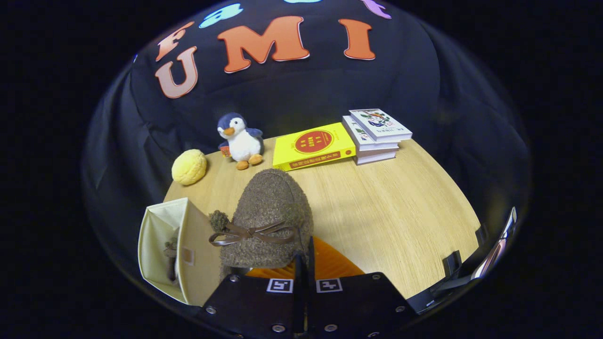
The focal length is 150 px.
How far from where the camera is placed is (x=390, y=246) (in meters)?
0.282

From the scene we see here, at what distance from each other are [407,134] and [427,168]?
15.6 centimetres

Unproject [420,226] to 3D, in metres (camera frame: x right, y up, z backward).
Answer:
(0.292, -0.149, -0.293)

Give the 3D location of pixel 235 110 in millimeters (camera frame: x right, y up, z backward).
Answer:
(-344, 364, -630)

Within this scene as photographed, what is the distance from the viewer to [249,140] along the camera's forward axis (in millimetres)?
519

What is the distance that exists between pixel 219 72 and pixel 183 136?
1.753 ft

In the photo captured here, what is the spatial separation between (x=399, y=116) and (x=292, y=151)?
2.043 ft

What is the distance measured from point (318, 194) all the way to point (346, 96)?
528mm

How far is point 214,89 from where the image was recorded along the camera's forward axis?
51.9cm

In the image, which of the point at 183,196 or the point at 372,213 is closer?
the point at 372,213

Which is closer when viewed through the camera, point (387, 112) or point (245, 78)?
point (245, 78)

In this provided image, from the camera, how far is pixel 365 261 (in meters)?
0.272

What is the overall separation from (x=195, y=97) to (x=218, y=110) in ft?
0.568

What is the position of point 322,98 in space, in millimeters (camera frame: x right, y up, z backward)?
(73, 400, -611)

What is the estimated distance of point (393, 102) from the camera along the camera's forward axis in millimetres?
599

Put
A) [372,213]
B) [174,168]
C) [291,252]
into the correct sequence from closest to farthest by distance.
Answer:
[291,252] < [372,213] < [174,168]

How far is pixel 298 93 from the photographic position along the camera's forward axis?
590mm

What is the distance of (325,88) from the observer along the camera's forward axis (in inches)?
22.59

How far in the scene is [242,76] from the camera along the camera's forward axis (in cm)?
49.8

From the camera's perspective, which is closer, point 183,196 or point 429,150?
point 183,196

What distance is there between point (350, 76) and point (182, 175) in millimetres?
841

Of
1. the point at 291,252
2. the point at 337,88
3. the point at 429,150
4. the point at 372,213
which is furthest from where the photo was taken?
the point at 429,150

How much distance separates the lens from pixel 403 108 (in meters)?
0.614
